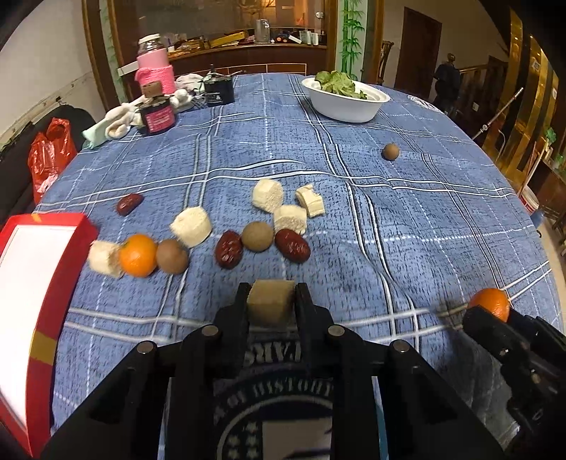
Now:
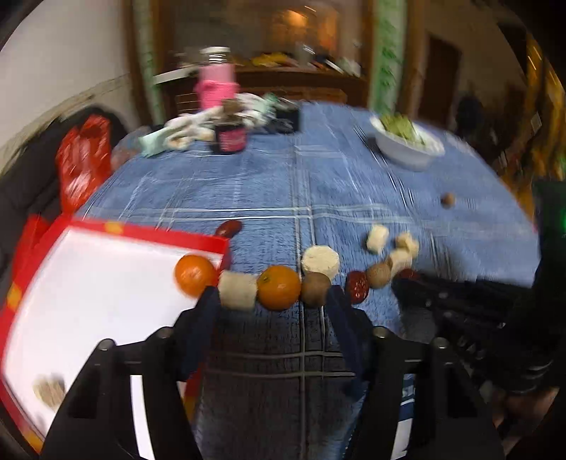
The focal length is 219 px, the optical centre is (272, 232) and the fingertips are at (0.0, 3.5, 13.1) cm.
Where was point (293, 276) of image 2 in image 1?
[150, 243]
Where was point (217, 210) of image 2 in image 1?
[129, 187]
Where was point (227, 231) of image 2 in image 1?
[126, 205]
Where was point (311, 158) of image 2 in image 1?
[230, 125]
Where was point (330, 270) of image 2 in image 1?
[192, 232]
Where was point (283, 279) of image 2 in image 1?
[137, 246]
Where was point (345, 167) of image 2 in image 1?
[264, 129]
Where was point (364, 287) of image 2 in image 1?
[231, 250]
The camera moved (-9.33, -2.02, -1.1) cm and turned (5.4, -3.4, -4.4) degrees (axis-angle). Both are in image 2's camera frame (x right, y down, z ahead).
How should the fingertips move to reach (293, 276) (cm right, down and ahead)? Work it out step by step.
Same point in image 1: (150, 243)
Lens distortion: too large to triangulate
Depth by eye ≈ 15.6 cm
Right of the camera ≈ 1.5 cm
Down from the camera ≈ 3.3 cm
From the fingertips = (right, down, depth) − fingertips = (1.5, 3.3, 15.6) − (0.0, 3.5, 13.1) = (1.5, -0.2, 2.5) cm
Between the fingers? no
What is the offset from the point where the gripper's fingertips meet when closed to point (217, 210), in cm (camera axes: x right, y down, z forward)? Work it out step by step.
Same point in image 1: (129, 187)
Lens distortion: too large to triangulate
Depth by eye ≈ 24.4 cm
Right of the camera ≈ -6.3 cm
Down from the camera ≈ -2.5 cm
From the fingertips = (right, down, depth) − fingertips = (-6.3, -2.5, 24.4) − (0.0, 3.5, 13.1) = (-6.3, -6.0, 11.3) cm
Between the fingers? no
